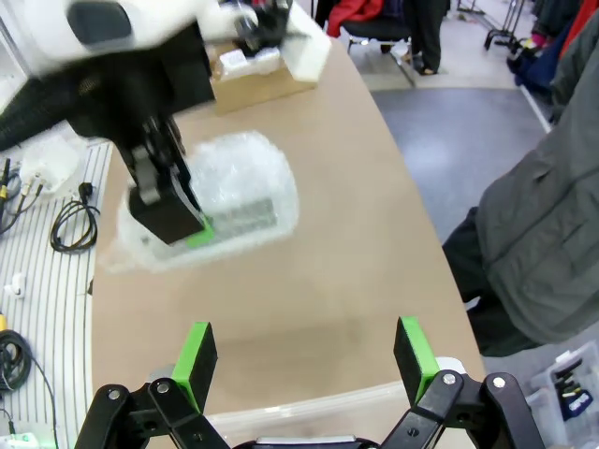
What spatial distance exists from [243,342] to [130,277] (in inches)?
8.91

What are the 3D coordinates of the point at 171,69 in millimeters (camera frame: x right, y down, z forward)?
(-63, -80, 146)

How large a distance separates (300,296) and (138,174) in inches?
14.57

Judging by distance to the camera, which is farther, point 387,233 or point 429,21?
point 429,21

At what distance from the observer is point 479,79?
90.72 inches

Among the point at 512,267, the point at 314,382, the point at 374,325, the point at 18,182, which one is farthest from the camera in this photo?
the point at 18,182

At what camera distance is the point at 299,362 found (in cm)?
45.1

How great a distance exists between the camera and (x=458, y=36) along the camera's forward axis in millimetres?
2679

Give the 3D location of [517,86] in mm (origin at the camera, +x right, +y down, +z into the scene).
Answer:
(1839, -1230, 2288)

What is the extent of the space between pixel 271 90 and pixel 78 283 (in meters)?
0.619

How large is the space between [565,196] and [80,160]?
114.3cm

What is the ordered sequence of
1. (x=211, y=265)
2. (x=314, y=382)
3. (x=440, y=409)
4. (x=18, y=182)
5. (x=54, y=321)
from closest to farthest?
(x=440, y=409) < (x=314, y=382) < (x=211, y=265) < (x=54, y=321) < (x=18, y=182)

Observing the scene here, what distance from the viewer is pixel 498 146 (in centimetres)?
191.4

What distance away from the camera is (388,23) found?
1.903 m

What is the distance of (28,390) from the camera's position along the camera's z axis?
52.4 centimetres

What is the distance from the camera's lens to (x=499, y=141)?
193.6cm

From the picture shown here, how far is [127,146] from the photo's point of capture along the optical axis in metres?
0.162

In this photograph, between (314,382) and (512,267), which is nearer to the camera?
(314,382)

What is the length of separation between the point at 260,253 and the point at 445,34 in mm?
3242

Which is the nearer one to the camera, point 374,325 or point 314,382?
point 314,382

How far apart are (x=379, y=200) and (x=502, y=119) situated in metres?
2.112

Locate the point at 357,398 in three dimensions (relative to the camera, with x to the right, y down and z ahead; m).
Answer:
(0.068, 0.200, 0.371)

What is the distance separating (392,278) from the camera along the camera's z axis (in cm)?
50.9
